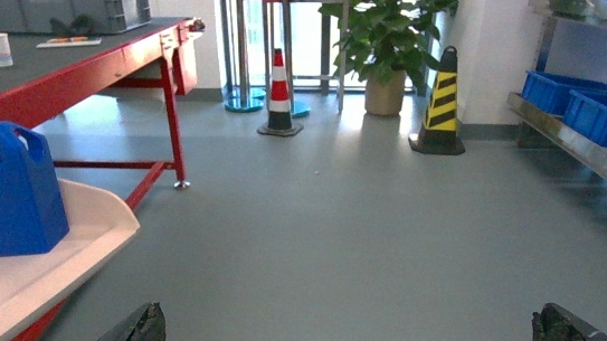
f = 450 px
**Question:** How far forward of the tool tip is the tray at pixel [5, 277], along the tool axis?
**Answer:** 5.7 in from the fingertips.

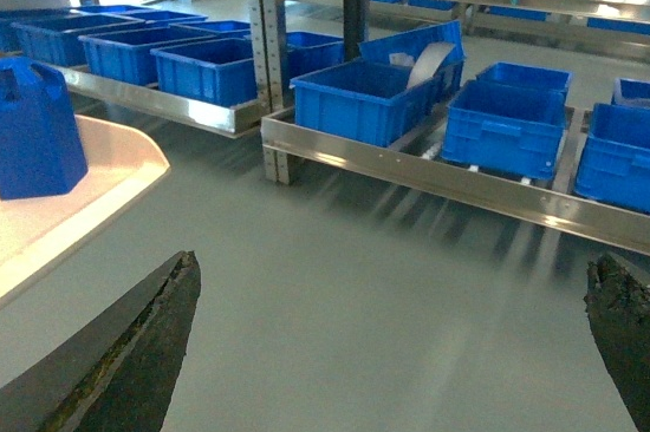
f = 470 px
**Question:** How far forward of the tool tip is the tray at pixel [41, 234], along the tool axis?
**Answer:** 5.2 in from the fingertips.

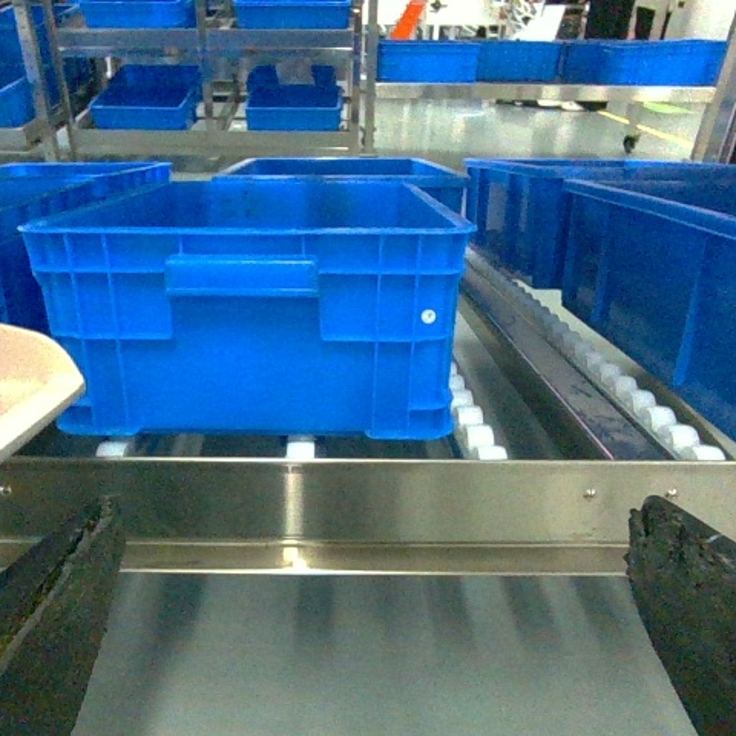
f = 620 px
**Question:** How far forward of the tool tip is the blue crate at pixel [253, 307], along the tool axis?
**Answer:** 12.9 in from the fingertips.

